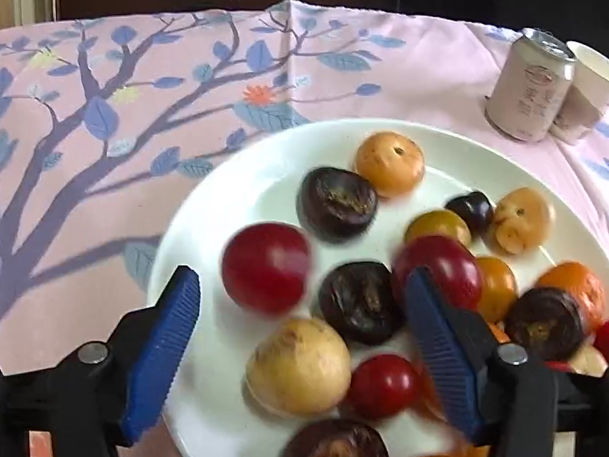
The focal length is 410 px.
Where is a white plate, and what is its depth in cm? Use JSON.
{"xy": [225, 440], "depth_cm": 12.7}
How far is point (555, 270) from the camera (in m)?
0.18
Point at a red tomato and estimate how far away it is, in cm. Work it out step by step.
Position in the image: (265, 264)
Opposite edges: (253, 310), (276, 222)
Size in the image = √((276 − 253)² + (310 − 222)²) = 91 px
True size ≈ 3.7 cm
Depth = focal length × true size / size in the image = 410 × 3.7 / 91 = 16.7 cm
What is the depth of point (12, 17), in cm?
76.0
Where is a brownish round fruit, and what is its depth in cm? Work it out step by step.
Position in the image: (390, 159)
Opposite edges: (367, 139), (415, 187)
Size in the image = √((415 − 367)² + (187 − 139)²) = 68 px
True size ≈ 4.1 cm
Depth = focal length × true size / size in the image = 410 × 4.1 / 68 = 24.7 cm
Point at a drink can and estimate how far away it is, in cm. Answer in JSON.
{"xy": [532, 85], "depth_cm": 29.6}
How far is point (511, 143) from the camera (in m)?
0.33
